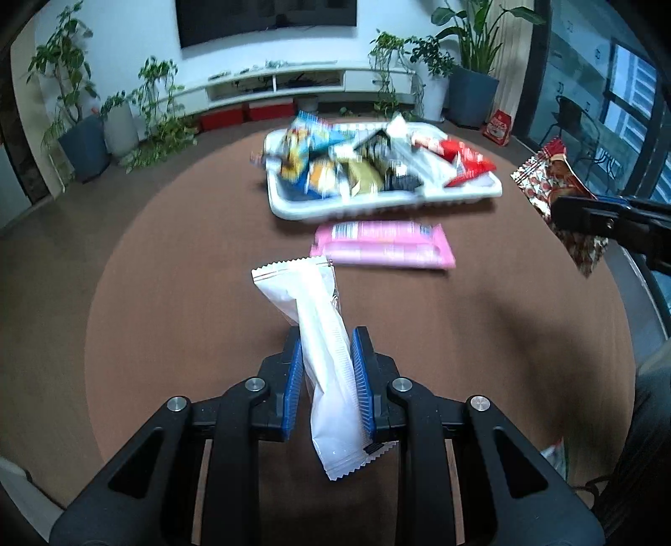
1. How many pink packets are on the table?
Just one
2. In this picture, how far from the camera is the white snack packet at pixel column 318, row 331 in inches? Just the number.
4.7
3. Tell me the distance between the point at column 344, row 195 and the round brown table at pixel column 188, row 303. Give it in inches. Just the number.
7.3
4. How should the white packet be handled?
Grip it gently around the middle so the wrapper doesn't tear or its contents get crushed.
5. The point at column 439, row 408 or the pink packet at pixel column 384, row 246, farther from camera?
pink packet at pixel column 384, row 246
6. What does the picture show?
A robot gripper holds a white packet over a round brown table with a pink packet and a white tray of assorted snacks, in a room with potted plants.
